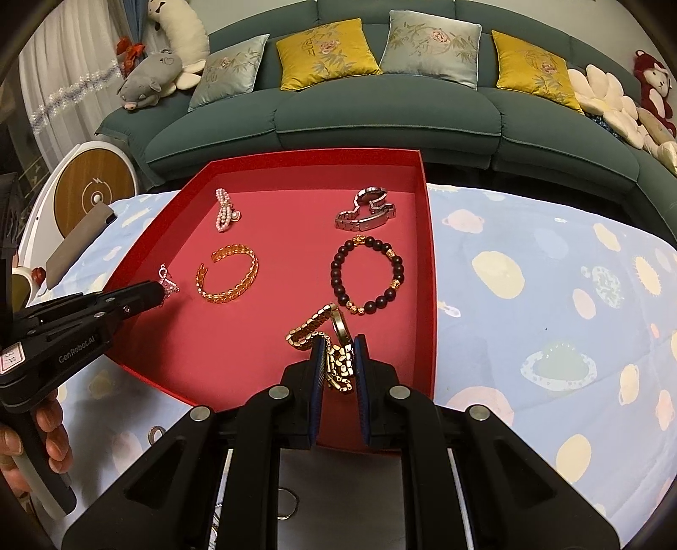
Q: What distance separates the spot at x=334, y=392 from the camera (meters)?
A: 0.138 m.
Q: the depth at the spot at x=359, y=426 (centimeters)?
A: The camera is 12.4 cm from the spot at x=359, y=426.
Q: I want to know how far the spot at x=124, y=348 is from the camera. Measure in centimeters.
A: 16.6 cm, roughly.
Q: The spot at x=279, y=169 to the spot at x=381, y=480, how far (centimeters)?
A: Somewhere around 28.6 cm.
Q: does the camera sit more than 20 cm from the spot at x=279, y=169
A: yes
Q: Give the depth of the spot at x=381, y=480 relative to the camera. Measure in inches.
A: 4.0 in, roughly.
